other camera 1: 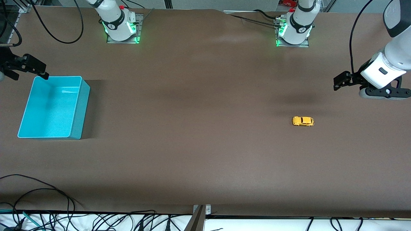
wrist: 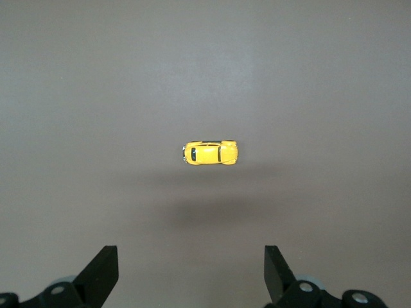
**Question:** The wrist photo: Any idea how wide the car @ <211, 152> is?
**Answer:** It measures about 44 mm.

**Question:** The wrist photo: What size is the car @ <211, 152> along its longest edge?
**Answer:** I'd guess 107 mm.

